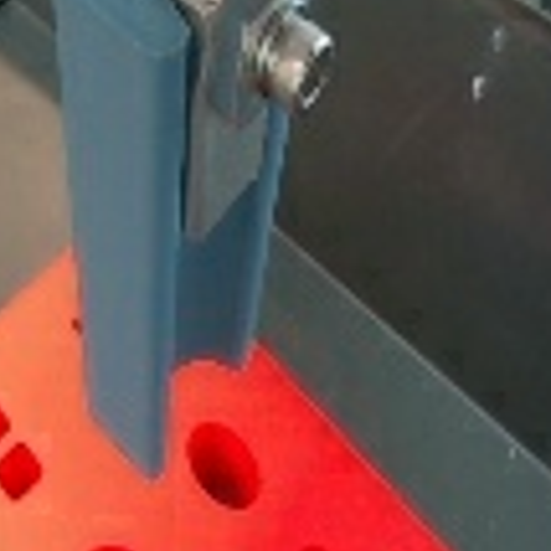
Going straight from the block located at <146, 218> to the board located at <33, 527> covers two hundred thirty-seven millimetres.
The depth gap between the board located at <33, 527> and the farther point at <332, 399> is one hundred ten millimetres.
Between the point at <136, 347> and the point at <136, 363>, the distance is four millimetres.
